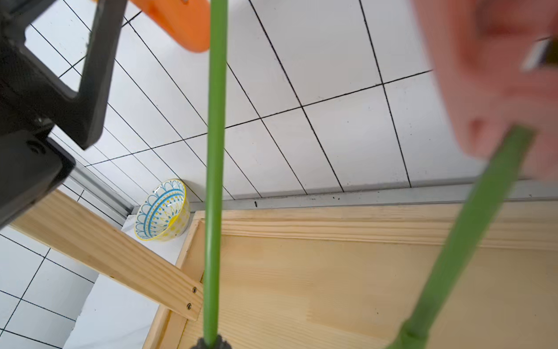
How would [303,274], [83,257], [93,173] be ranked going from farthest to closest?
[93,173]
[303,274]
[83,257]

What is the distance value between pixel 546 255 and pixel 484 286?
0.160 ft

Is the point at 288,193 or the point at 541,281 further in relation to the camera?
the point at 288,193

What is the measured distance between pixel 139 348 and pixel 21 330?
0.297 metres

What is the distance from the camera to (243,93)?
1.179 ft

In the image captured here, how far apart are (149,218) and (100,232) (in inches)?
10.64

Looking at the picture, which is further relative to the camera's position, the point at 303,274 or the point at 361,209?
the point at 303,274

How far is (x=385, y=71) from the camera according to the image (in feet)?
1.061

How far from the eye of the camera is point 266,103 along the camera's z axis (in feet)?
1.188

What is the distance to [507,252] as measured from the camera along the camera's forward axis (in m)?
0.306

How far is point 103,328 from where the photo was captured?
474mm

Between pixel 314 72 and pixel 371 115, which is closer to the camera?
pixel 314 72

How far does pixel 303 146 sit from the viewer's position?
0.402 m

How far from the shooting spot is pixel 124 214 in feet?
2.171

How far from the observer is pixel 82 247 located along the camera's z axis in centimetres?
26.7

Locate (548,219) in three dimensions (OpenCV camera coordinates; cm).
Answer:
(19.3, 3.3, 27.2)

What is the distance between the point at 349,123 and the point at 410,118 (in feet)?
0.190

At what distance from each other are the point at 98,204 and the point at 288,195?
0.442 m

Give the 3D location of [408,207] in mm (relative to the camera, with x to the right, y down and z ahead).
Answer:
(117, 31, 318)

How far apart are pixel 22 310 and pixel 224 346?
0.662 meters

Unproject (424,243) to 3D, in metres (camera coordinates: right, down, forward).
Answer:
(0.138, 0.065, 0.332)

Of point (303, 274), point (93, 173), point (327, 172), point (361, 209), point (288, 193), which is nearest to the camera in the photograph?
point (361, 209)

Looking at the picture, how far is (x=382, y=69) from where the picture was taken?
1.056 feet
